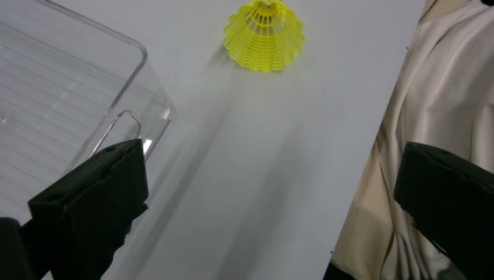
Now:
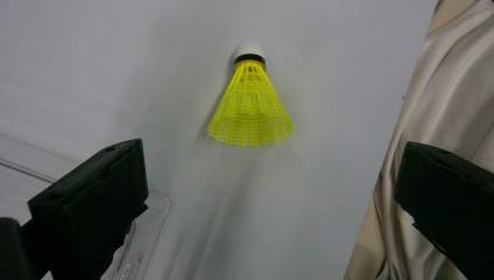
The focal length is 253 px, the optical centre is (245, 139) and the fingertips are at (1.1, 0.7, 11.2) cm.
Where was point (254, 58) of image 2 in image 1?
out of view
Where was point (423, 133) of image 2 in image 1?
[428, 92]
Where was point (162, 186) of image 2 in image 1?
[171, 97]
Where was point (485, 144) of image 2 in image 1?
[486, 93]
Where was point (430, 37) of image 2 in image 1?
[430, 19]
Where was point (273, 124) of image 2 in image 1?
[284, 50]
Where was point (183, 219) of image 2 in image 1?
[185, 130]
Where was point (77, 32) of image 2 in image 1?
out of view
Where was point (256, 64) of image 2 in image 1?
out of view
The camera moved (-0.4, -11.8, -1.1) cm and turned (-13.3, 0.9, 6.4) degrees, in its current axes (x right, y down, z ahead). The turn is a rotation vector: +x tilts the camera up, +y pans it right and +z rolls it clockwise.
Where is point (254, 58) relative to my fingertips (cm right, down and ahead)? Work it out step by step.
Same point in image 1: out of view, so can't triangulate
Depth ≈ 19.6 cm
Right of the camera = (x - centre x) * depth / focal length = (254 - 245) * 19.6 / 253 = 0.7 cm
Down from the camera = (y - centre y) * depth / focal length = (58 - 139) * 19.6 / 253 = -6.3 cm
Offset = (right, down, depth) - fingertips = (0.7, -6.3, 19.6) - (1.1, 0.7, 11.2) = (-0.4, -7.0, 8.4) cm
Between the fingers? no
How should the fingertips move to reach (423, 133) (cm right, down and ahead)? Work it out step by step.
Same point in image 1: (428, 92)
Lens distortion: small
Corrected for the turn = (428, 92) rotated by (13.3, -0.9, -6.4) degrees = (427, 6)
Disparity in y = 6 - 133 = -127 px
Pixels from centre = 6 - 139 = -133 px
Depth = (focal length * move down - pixels from centre * move ahead) / disparity = (253 * (-11.8) - (-133) * (-1.1)) / (-127) = (-2985.4 - 146.3) / (-127) = -3131.7 / (-127) = 24.7 cm
Right of the camera = (x - centre x) * depth / focal length = (423 - 245) * 24.7 / 253 = 17.4 cm
Down from the camera = (y - centre y) * depth / focal length = (133 - 139) * 24.7 / 253 = -0.6 cm
Offset = (right, down, depth) - fingertips = (17.4, -0.6, 24.7) - (1.1, 0.7, 11.2) = (16.3, -1.3, 13.5) cm
Between the fingers? no
